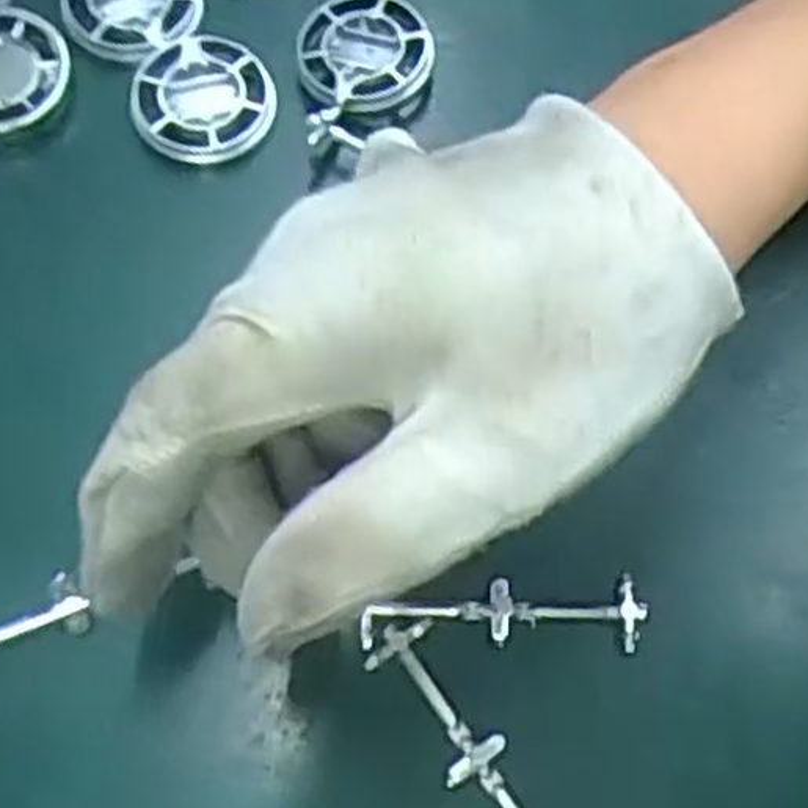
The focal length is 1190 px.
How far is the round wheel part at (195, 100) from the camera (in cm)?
34.2
